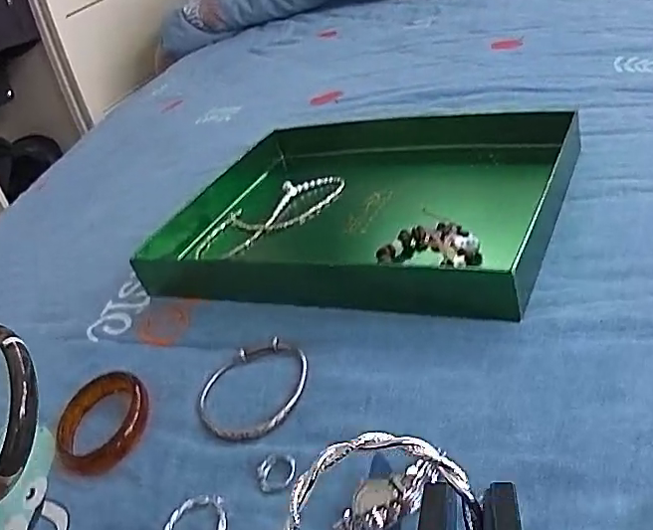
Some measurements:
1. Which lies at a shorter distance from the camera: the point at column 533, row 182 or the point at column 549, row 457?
point at column 549, row 457
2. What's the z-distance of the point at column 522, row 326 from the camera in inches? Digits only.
12.5
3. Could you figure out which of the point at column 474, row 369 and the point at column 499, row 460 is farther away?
point at column 474, row 369
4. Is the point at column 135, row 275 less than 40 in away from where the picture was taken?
yes
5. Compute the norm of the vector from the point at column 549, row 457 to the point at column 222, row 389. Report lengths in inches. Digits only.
7.8
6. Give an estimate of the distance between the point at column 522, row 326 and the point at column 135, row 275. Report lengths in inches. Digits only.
13.5
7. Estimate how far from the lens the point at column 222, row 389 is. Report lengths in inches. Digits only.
14.2
